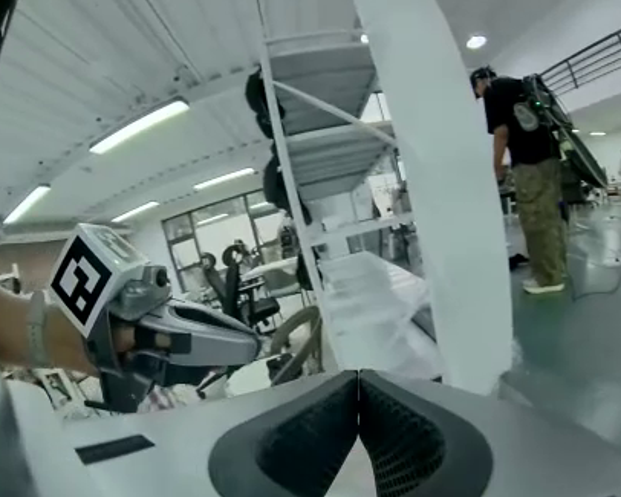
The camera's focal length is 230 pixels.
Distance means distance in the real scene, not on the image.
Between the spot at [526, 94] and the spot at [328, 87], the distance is 1.25 m.
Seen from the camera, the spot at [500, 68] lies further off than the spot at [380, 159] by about 2.05 m.
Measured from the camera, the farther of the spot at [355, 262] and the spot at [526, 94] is the spot at [355, 262].
